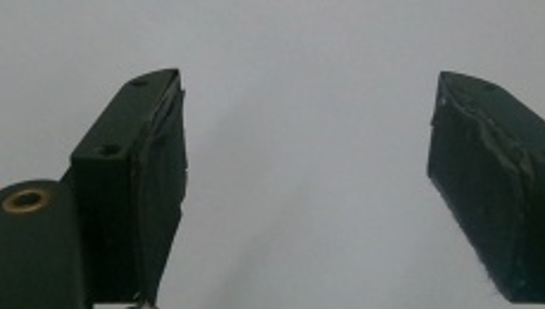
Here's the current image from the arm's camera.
I want to know how far the point at column 401, row 198 is from the camera. I need it in metres. Use a full sentence.
The point at column 401, row 198 appears at a camera distance of 0.194 meters.
If I'm looking through this camera, how far away is the point at column 291, row 3 (metres)? Use a full sentence.
The camera is separated from the point at column 291, row 3 by 0.228 meters.
If I'm looking through this camera, how far away is the point at column 232, row 174 (metres)? Use a full sentence.
In camera coordinates, the point at column 232, row 174 has a depth of 0.187 meters.
How far away does the point at column 508, row 279 sit from the point where this was shot (metres)? Use a full sentence.
The photo places the point at column 508, row 279 at a depth of 0.084 meters.
depth check: the point at column 362, row 70 vs the point at column 517, row 255, which is farther
Use a full sentence.
Checking the point at column 362, row 70 against the point at column 517, row 255, the farther from the camera turns out to be the point at column 362, row 70.
Let me know the depth of the point at column 227, row 20. I need it in metres. Use a full sentence.
The distance between the lens and the point at column 227, row 20 is 0.218 meters.
Estimate the real-world distance between the point at column 517, row 255 and the point at column 227, row 20. I need it in metres. Use a full sentence.
Between the point at column 517, row 255 and the point at column 227, row 20, the distance is 0.165 meters.
How far do you reckon the point at column 508, row 279 is from the point at column 232, row 174 (metres)? Use a full sentence.
Going straight from the point at column 508, row 279 to the point at column 232, row 174 covers 0.117 meters.
